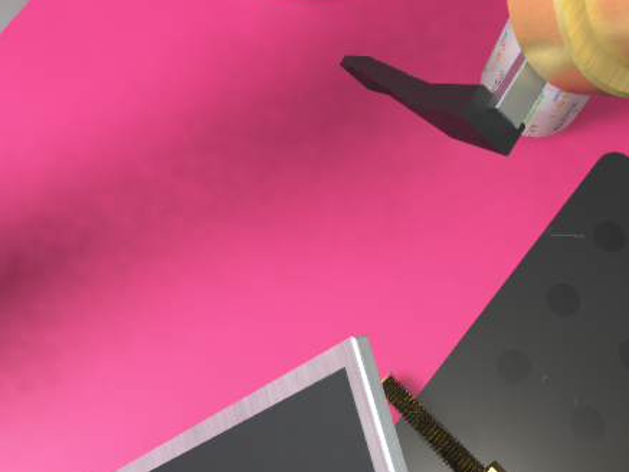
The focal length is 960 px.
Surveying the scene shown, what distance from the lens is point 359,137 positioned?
59.7 cm

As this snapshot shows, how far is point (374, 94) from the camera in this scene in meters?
0.61

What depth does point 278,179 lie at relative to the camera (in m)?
0.58

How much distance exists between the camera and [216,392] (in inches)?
21.14

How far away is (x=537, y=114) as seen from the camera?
1.882 feet

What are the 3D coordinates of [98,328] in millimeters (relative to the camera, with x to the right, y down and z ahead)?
(-122, 53, 544)

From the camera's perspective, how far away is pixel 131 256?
0.56 m

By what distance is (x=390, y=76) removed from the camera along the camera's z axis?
366mm

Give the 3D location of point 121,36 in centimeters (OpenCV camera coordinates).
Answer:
(-12.1, -12.5, 60.8)

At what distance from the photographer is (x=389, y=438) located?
33.8cm

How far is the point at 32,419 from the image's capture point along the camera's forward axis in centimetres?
52.4
